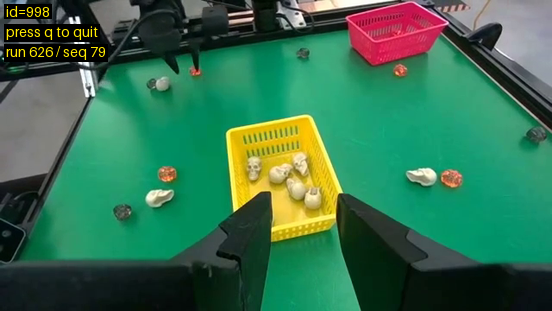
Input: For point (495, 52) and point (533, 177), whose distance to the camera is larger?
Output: Point (495, 52).
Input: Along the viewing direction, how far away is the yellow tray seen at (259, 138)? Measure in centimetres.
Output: 37.4 cm.
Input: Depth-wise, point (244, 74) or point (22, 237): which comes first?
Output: Point (22, 237).
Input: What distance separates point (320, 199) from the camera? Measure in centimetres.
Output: 33.1 cm.
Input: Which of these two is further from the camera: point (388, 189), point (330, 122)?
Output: Point (330, 122).
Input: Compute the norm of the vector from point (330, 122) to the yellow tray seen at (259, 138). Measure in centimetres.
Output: 13.7 cm.
